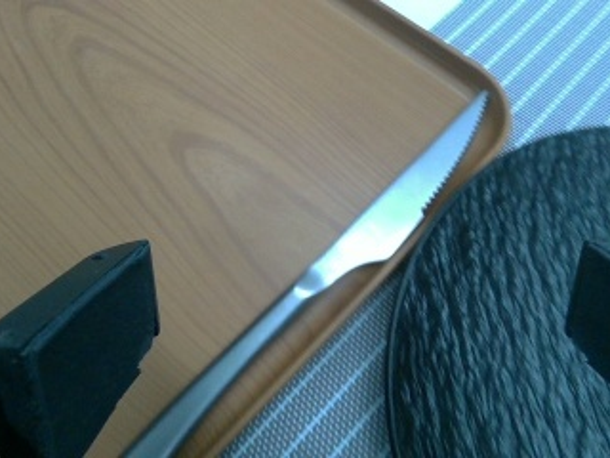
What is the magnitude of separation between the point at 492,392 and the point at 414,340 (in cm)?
3.2

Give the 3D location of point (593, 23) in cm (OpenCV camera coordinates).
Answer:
(15.7, -11.1, 21.6)

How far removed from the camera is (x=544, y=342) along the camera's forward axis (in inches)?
5.73

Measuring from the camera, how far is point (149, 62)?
0.219 meters

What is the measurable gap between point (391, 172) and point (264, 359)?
97 mm

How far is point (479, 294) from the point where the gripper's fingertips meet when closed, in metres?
0.067

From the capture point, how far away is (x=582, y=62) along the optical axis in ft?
0.680

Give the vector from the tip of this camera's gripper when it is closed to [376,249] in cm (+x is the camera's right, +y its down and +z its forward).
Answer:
(1.6, 0.2, 5.7)

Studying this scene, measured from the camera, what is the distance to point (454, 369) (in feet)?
0.463

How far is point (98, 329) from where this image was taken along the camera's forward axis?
7.0cm

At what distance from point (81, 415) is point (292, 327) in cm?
10.4

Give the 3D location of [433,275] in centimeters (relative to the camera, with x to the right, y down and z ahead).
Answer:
(4.7, 1.7, 15.1)

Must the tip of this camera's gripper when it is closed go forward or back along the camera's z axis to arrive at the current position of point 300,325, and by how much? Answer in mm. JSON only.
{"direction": "forward", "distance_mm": 53}

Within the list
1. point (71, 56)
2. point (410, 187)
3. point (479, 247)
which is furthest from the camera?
point (71, 56)

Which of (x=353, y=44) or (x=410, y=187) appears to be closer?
(x=410, y=187)

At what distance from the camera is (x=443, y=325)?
14.5 cm

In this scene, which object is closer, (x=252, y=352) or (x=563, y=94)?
(x=252, y=352)

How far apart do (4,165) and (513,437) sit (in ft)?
0.796

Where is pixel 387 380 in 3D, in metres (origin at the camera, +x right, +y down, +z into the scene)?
(0.028, 0.050, 0.136)

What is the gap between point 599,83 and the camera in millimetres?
202

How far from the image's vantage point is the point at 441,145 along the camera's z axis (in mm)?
186

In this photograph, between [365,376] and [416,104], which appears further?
[416,104]

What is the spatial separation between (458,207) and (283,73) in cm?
11.3

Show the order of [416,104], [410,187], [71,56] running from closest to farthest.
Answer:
[410,187]
[416,104]
[71,56]

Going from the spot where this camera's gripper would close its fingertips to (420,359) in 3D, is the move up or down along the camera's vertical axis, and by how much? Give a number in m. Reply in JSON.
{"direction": "down", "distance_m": 0.038}

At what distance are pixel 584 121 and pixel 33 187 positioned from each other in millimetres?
263

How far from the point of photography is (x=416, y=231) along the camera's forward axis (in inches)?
6.60
